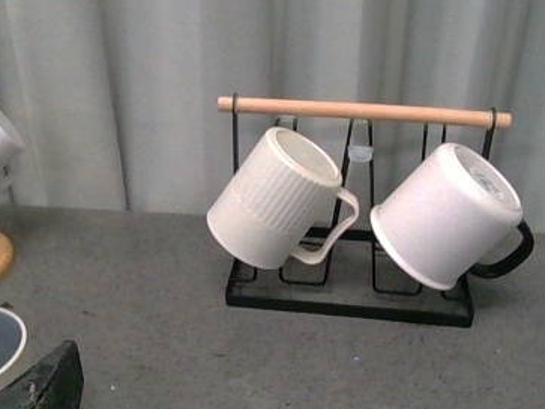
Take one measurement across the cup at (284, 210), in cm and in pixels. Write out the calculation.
True size: about 11.3 cm
Opposite edges: (247, 262), (326, 154)
Apparent size = sqrt((326 - 247)^2 + (262 - 154)^2) = 134 px
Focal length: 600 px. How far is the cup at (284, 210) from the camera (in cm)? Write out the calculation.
Depth = focal length * true size / apparent size = 600 * 11.3 / 134 = 50.6 cm
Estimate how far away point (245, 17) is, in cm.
58.8
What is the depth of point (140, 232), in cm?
67.3
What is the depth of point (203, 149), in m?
0.664
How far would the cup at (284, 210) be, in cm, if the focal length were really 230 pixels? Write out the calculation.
Depth = focal length * true size / apparent size = 230 * 11.3 / 134 = 19.4 cm
